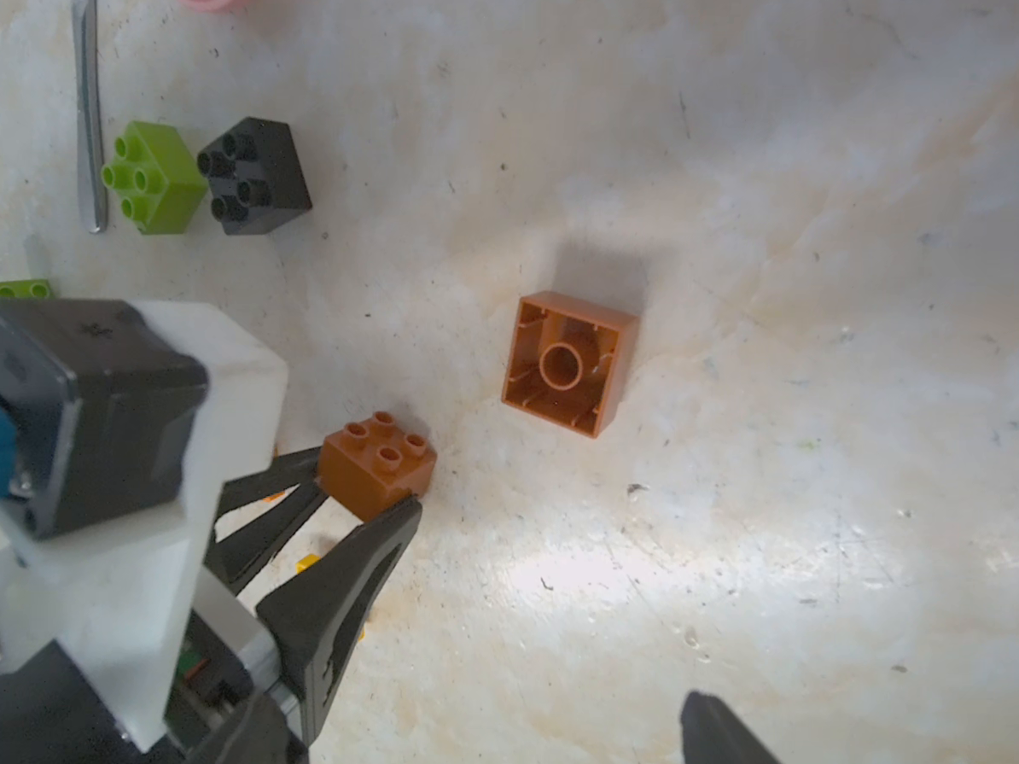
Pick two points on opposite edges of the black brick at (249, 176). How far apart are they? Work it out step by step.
Real size: about 3.7 cm
Opposite edges: (209, 189), (299, 162)
Size in the image = sqrt((299 - 209)^2 + (189 - 162)^2) = 94 px
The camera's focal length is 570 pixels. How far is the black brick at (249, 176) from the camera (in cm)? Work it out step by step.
Distance = focal length * real size / size in the image = 570 * 3.7 / 94 = 22.4 cm
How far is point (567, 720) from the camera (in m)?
0.22
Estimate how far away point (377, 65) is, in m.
0.20
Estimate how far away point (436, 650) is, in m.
0.25
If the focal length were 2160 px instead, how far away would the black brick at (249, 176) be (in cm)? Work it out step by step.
Distance = focal length * real size / size in the image = 2160 * 3.7 / 94 = 85.0 cm
